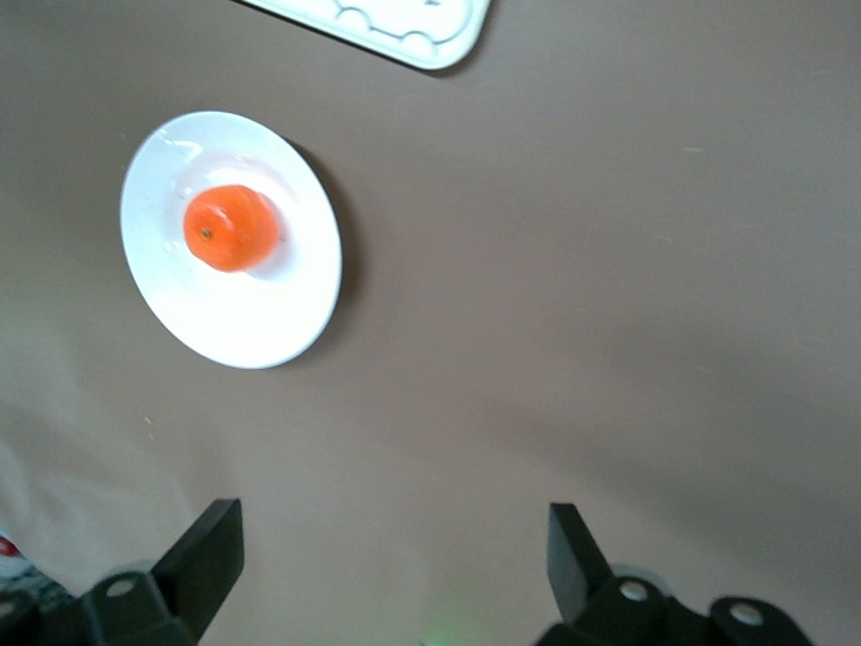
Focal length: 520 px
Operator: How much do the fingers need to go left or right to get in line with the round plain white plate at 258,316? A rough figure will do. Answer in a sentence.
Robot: The sideways correction needed to align the end effector with the round plain white plate at 258,316 is 15 centimetres left.
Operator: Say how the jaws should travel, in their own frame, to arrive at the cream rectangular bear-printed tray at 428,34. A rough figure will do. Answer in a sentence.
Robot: In the end effector's own frame, reaching the cream rectangular bear-printed tray at 428,34 takes a move of 1 centimetre right, 25 centimetres up and 25 centimetres forward.
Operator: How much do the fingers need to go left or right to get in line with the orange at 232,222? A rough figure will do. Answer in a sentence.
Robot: The sideways correction needed to align the end effector with the orange at 232,222 is 15 centimetres left.
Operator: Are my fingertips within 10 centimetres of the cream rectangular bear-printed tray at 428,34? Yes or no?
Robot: No
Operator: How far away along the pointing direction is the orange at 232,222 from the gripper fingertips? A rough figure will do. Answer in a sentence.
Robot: In the pointing direction, the distance still to close between the jaws and the orange at 232,222 is 27 centimetres.
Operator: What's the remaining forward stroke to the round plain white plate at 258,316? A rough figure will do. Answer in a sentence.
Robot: Counting only the direction the gripper points, the round plain white plate at 258,316 is ahead of the jaw tips by 34 centimetres.
